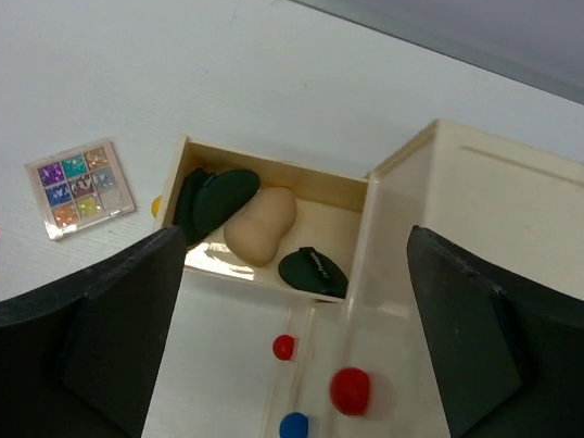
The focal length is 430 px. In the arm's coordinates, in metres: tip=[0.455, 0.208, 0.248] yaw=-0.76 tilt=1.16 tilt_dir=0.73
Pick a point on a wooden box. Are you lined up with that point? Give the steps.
Wooden box: pixel (515, 222)
Where the gripper would land if lowered vertically: (256, 268)
Gap right in the picture ≈ 0.092 m
Gap up in the picture ≈ 0.009 m
Picture right, in the arm's axes = (cos(yaw), sin(yaw)) = (cos(-0.76), sin(-0.76)) = (0.725, -0.689)
Picture up, in the arm's axes = (-sin(yaw), cos(yaw)) = (0.689, 0.725)
Move = gap right * picture right + gap up * picture up = 0.092 * (0.725, -0.689) + 0.009 * (0.689, 0.725) = (0.073, -0.057) m
Goal = tip + move = (0.455, 0.208) + (0.073, -0.057) = (0.528, 0.151) m
Distance to move = sqrt(0.073^2 + (-0.057)^2) = 0.093 m
Lined up (within 0.02 m)? 0.093 >= 0.02, so no
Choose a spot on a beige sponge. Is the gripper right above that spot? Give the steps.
Beige sponge: pixel (259, 225)
Where the gripper would land if lowered vertically: (256, 268)
Gap right in the picture ≈ -0.001 m
Gap up in the picture ≈ 0.025 m
Picture right, in the arm's axes = (cos(yaw), sin(yaw)) = (cos(-0.76), sin(-0.76)) = (0.725, -0.689)
Picture up, in the arm's axes = (-sin(yaw), cos(yaw)) = (0.689, 0.725)
Move = gap right * picture right + gap up * picture up = -0.001 * (0.725, -0.689) + 0.025 * (0.689, 0.725) = (0.017, 0.019) m
Goal = tip + move = (0.455, 0.208) + (0.017, 0.019) = (0.472, 0.227) m
Distance to move = sqrt(0.017^2 + 0.019^2) = 0.025 m
Lined up (within 0.02 m)? 0.025 >= 0.02, so no
